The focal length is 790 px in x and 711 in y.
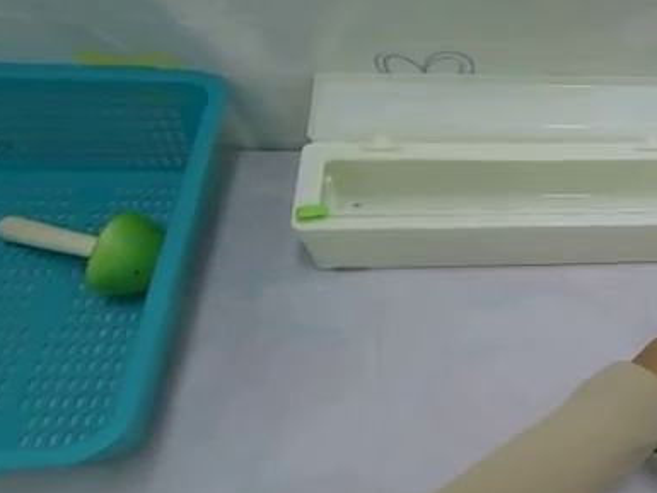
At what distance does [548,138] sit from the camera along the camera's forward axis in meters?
0.65

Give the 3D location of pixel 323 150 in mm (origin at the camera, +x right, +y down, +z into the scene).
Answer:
(-2, -86, 683)

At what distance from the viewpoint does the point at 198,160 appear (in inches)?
26.02

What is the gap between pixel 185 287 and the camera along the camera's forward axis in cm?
72.0

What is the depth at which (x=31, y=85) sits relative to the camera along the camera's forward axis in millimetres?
758

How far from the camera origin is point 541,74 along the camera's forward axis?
670mm

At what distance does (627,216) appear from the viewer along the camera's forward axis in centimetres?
62.3

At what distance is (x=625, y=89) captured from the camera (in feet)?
2.13

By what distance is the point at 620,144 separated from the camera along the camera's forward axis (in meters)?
0.64

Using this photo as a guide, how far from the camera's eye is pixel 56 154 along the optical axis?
0.80 meters
